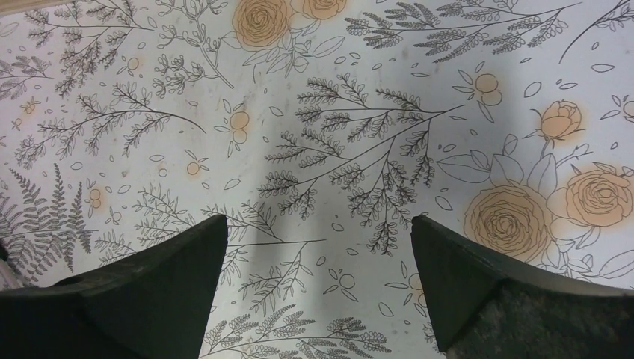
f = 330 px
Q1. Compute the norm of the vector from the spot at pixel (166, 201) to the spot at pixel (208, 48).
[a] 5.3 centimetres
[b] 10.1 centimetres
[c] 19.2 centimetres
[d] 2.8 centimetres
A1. b

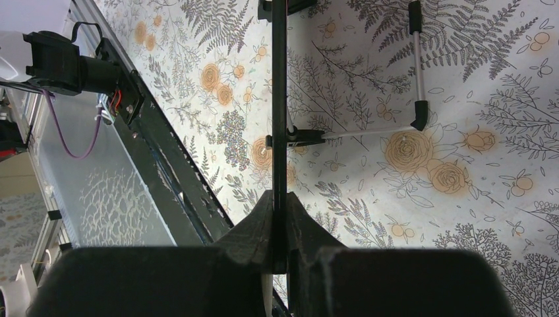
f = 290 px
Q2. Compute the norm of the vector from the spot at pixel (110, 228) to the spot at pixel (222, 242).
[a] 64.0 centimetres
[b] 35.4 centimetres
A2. a

